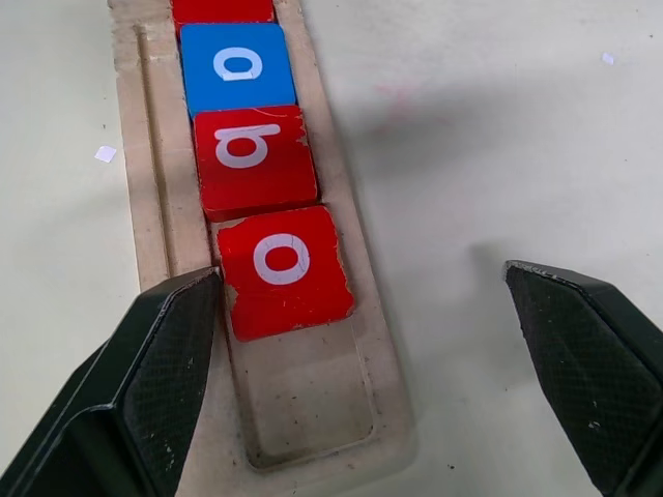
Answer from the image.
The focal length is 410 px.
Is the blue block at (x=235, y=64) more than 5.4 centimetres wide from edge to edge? No.
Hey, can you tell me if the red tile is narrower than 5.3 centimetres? Yes.
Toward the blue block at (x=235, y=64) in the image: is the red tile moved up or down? Up.
